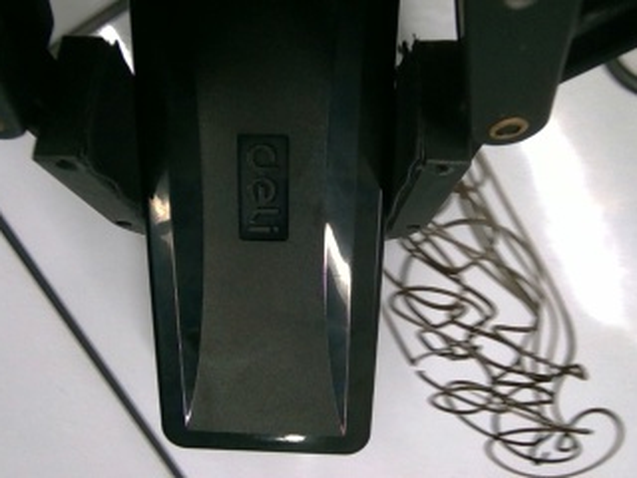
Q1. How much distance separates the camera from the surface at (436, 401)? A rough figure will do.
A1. 13 centimeters.

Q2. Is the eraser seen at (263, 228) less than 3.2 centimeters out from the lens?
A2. No.

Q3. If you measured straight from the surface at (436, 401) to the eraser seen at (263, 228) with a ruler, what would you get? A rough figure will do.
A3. 8 centimeters.

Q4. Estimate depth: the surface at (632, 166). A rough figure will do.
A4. 11 centimeters.

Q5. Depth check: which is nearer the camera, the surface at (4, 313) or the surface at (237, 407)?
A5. The surface at (237, 407).

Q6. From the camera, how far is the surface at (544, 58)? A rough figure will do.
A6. 5 centimeters.

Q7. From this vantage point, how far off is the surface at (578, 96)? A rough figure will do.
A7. 10 centimeters.

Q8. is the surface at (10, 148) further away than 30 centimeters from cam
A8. No.

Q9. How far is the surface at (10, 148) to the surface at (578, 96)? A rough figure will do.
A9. 15 centimeters.

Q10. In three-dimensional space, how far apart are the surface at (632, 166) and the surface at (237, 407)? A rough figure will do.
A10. 11 centimeters.

